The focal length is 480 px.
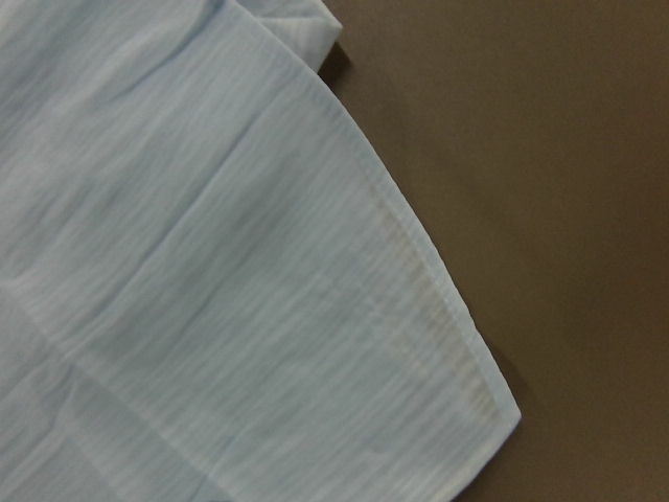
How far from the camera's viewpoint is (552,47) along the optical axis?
191 mm

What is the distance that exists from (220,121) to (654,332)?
189mm

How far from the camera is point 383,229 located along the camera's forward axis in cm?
19.4

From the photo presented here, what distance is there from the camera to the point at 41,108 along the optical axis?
0.22m

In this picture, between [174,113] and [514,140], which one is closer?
[514,140]

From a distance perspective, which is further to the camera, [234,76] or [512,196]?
[234,76]

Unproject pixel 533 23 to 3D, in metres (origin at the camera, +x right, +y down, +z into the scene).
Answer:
(0.079, -0.090, 0.193)

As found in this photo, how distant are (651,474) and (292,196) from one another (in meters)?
0.17

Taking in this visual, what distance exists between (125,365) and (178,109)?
0.367 feet

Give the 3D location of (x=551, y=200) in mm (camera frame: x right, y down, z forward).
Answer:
(83, -19, 186)

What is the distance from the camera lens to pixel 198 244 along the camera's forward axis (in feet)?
0.67

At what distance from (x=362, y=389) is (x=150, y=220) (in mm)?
114

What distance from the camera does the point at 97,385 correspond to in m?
0.20

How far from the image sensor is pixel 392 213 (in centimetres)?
19.4

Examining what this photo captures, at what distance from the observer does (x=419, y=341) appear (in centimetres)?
18.8

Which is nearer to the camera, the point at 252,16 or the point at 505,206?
the point at 505,206

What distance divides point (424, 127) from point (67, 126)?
159mm

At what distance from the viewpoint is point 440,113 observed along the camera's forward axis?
0.20 m

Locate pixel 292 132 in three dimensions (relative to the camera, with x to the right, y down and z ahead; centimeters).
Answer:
(-1.8, -4.9, 20.3)

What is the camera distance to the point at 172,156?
20.9 cm

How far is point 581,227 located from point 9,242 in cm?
24.2
